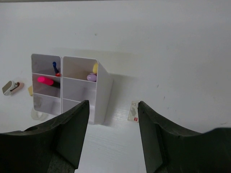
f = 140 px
the containers at (103,97) side relative to gripper (left/right)	left
